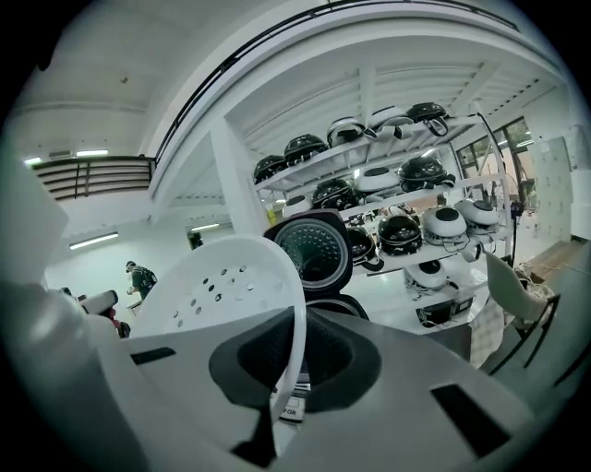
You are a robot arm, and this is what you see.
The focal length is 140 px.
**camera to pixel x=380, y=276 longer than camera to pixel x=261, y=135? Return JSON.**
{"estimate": false}

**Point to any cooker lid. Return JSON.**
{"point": [315, 244]}

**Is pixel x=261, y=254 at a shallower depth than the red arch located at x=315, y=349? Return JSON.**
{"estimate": null}

